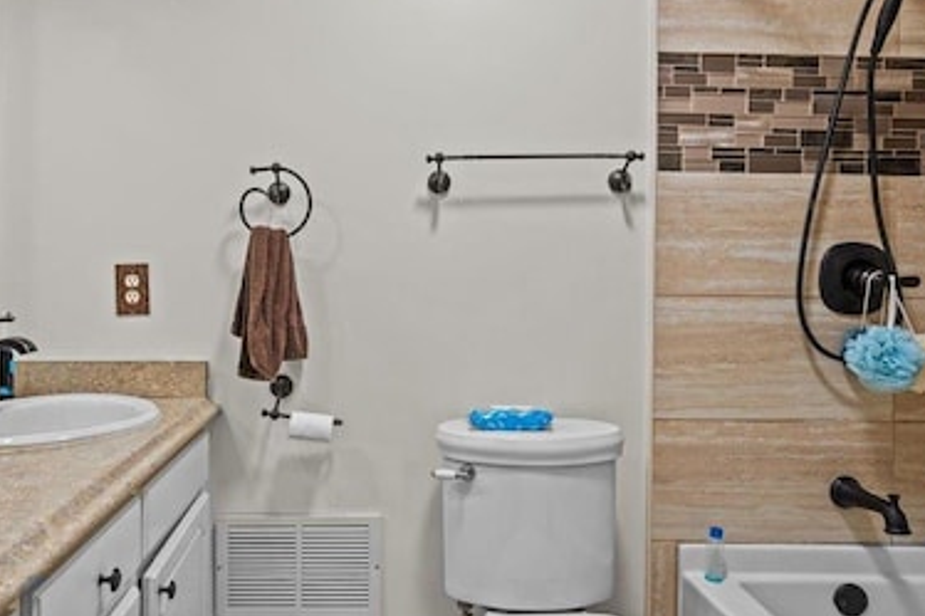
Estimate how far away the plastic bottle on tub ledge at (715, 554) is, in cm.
210.0
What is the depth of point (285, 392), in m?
2.12
